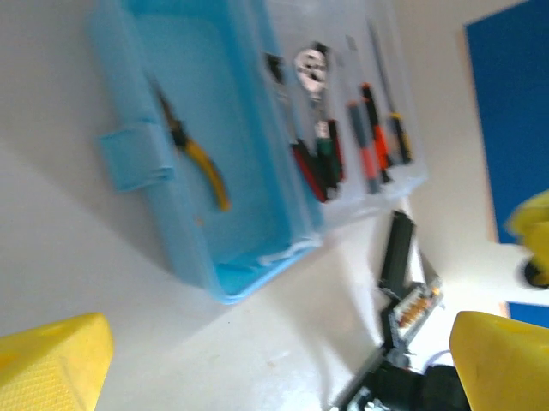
The surface at column 494, row 181 is farther from the camera than the ratchet wrench at column 310, row 67 by 12 inches.
Compared with the surface at column 27, row 395, the surface at column 185, row 324 is farther from the lens by 10 inches.
Measured from the camera, the surface at column 232, row 337 is 14 inches away.
The distance from the camera to the surface at column 304, row 359 is 17 inches.
The z-distance from the camera to the surface at column 477, row 262 is 27 inches.
The surface at column 260, row 313 sits 15 inches from the camera.
